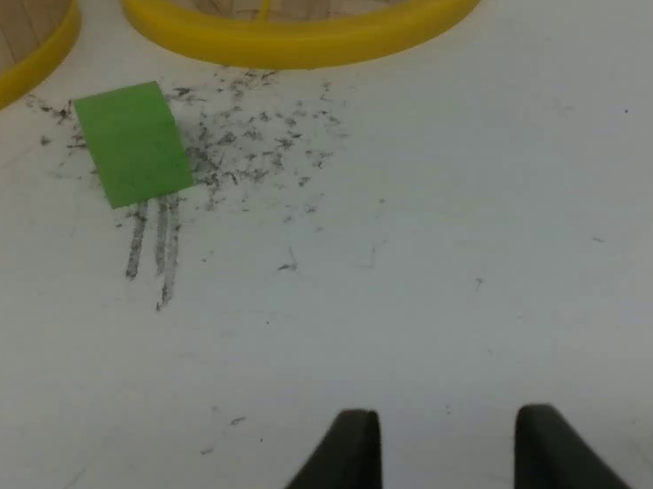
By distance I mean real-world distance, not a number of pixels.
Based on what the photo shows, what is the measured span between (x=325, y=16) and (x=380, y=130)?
3.10 inches

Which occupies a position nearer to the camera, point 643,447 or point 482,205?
point 643,447

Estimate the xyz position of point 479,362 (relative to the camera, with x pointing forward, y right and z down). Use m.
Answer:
(0.242, 0.047, 0.036)

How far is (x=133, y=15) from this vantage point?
388 mm

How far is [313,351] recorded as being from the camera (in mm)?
250

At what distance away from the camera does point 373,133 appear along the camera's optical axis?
0.326 m

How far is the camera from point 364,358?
0.246m

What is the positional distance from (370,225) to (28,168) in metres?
0.140

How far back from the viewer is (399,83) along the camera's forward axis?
35.1 centimetres

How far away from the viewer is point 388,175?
30.6 cm

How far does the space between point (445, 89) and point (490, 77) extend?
0.073 ft

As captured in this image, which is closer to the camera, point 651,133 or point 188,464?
point 188,464

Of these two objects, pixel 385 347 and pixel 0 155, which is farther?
pixel 0 155

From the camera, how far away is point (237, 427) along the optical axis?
0.767 feet

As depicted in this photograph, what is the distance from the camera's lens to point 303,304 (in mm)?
265

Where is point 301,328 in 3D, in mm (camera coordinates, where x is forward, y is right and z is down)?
(257, -8, 27)

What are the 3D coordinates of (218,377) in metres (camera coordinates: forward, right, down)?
(0.247, -0.033, 0.041)

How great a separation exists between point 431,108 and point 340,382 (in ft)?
0.469

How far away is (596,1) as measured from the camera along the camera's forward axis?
15.32 inches

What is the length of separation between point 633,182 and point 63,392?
210 mm
